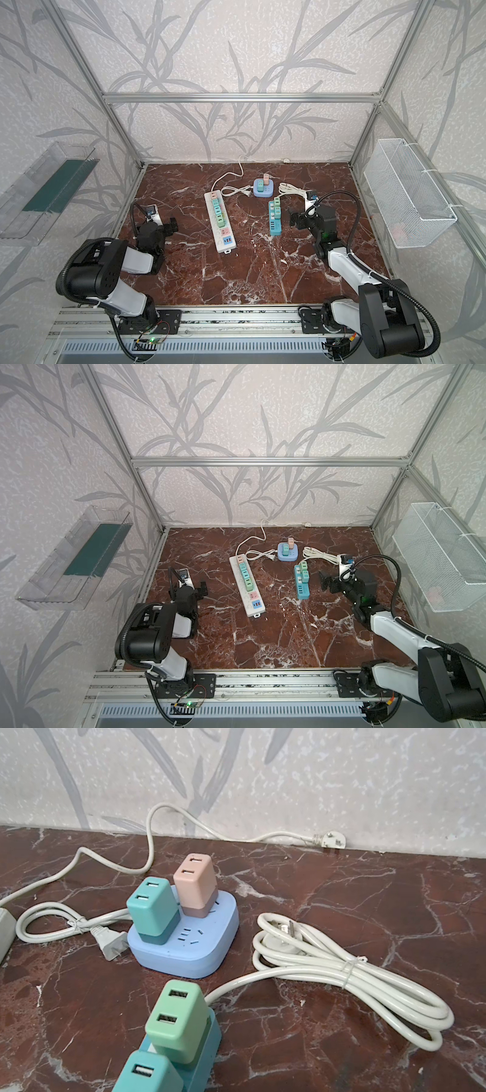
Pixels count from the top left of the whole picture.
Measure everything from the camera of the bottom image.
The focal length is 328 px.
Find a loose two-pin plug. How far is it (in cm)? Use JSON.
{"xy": [109, 946], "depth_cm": 34.1}
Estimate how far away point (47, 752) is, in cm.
51.0
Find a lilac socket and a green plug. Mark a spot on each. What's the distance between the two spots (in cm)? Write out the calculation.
Lilac socket: pixel (200, 949), depth ≈ 30.7 cm
Green plug: pixel (177, 1025), depth ≈ 20.4 cm
Difference across the image ≈ 4.2 cm
Depth difference = 30.7 - 20.4 = 10.3 cm
Distance = √(difference across the image² + depth difference²) = √(4.2² + 10.3²) = 11.1 cm
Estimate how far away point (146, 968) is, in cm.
33.7
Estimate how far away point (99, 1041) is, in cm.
28.8
